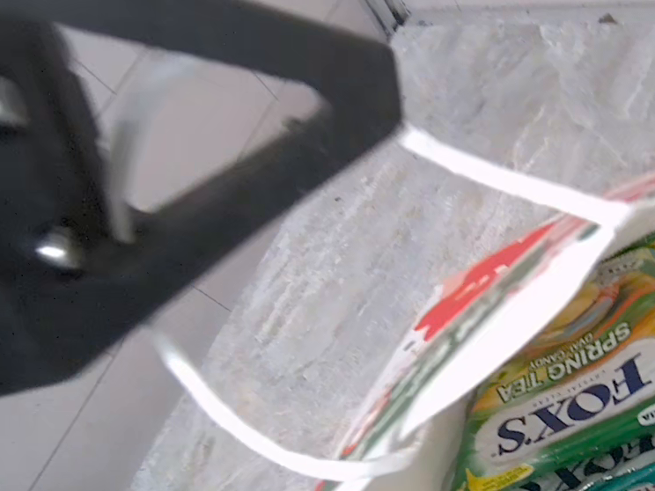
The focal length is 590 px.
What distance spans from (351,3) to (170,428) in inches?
19.13

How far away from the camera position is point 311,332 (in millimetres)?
565

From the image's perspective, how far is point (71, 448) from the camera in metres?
0.647

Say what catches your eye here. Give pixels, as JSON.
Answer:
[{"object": "handle", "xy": [510, 181]}]

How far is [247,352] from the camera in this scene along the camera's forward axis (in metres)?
0.606

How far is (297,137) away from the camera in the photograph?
4.75 inches

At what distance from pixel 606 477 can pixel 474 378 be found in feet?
0.564

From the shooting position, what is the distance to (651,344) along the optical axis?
0.788 feet

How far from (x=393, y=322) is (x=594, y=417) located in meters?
0.274

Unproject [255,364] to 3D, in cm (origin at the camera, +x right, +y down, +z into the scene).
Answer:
(-6.4, 11.0, 58.9)

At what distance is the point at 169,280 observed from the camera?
120 mm

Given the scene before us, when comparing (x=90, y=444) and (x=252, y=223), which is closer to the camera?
(x=252, y=223)

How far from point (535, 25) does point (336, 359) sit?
358 millimetres

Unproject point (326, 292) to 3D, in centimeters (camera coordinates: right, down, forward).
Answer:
(0.2, 4.5, 58.1)

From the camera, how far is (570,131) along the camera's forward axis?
19.42 inches

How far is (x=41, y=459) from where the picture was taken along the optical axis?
63.2cm
